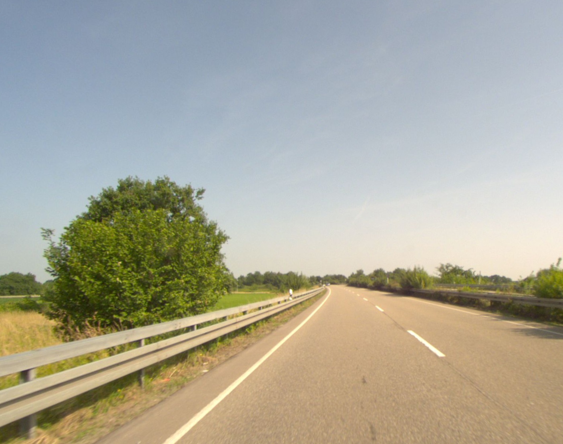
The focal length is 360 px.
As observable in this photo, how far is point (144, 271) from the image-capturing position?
420 inches

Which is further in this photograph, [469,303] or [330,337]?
[469,303]

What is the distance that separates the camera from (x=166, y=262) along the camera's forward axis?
472 inches

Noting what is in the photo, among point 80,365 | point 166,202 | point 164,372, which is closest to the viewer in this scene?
point 80,365

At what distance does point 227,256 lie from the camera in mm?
49481

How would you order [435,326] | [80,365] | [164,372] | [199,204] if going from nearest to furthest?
[80,365]
[164,372]
[435,326]
[199,204]

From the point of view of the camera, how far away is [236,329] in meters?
9.70

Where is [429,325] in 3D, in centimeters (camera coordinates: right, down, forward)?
(537, 368, 1209)

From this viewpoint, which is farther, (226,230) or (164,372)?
(226,230)

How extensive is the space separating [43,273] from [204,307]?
4554 mm

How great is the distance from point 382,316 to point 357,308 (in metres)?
5.09

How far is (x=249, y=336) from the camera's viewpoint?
1152 cm

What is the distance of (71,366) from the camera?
4508 mm

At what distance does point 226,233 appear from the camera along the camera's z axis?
48393mm

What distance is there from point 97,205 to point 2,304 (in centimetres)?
1735

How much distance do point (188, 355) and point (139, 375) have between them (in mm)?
1553

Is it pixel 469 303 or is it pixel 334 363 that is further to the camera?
pixel 469 303

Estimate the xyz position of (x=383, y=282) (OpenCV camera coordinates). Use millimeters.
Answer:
(17379, 9941, 58568)

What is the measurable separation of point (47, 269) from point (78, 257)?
72.8 inches

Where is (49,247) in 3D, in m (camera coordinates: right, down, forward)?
(-6.33, 0.85, 11.61)

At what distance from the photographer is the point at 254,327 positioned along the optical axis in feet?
41.1

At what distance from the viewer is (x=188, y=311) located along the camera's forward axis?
10.6m

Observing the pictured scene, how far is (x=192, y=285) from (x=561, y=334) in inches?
426
